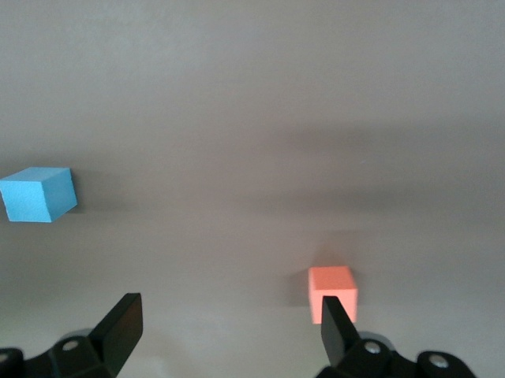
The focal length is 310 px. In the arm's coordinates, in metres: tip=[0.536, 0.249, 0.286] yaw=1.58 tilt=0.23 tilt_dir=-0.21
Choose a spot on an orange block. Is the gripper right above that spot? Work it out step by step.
Orange block: pixel (328, 281)
Spot straight below the gripper: (254, 164)
Gap right in the picture: about 0.110 m
Gap up in the picture: about -0.176 m
Picture right, in the arm's axes = (cos(yaw), sin(yaw)) = (cos(1.58), sin(1.58)) = (-0.009, 1.000)
Picture up, in the arm's axes = (-sin(yaw), cos(yaw)) = (-1.000, -0.009)
Move = gap right * picture right + gap up * picture up = 0.110 * (-0.009, 1.000) + (-0.176) * (-1.000, -0.009) = (0.175, 0.112) m
Target = tip + move = (0.536, 0.249) + (0.175, 0.112) = (0.711, 0.361) m
Distance to move = sqrt(0.175^2 + 0.112^2) = 0.208 m
Lined up (within 0.02 m)? 0.208 >= 0.02, so no
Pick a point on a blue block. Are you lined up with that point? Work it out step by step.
Blue block: pixel (39, 194)
Spot straight below the gripper: (254, 164)
Gap right in the picture: about -0.278 m
Gap up in the picture: about -0.023 m
Picture right, in the arm's axes = (cos(yaw), sin(yaw)) = (cos(1.58), sin(1.58)) = (-0.009, 1.000)
Picture up, in the arm's axes = (-sin(yaw), cos(yaw)) = (-1.000, -0.009)
Move = gap right * picture right + gap up * picture up = -0.278 * (-0.009, 1.000) + (-0.023) * (-1.000, -0.009) = (0.026, -0.278) m
Target = tip + move = (0.536, 0.249) + (0.026, -0.278) = (0.562, -0.029) m
Distance to move = sqrt(0.026^2 + (-0.278)^2) = 0.279 m
Lined up (within 0.02 m)? 0.279 >= 0.02, so no
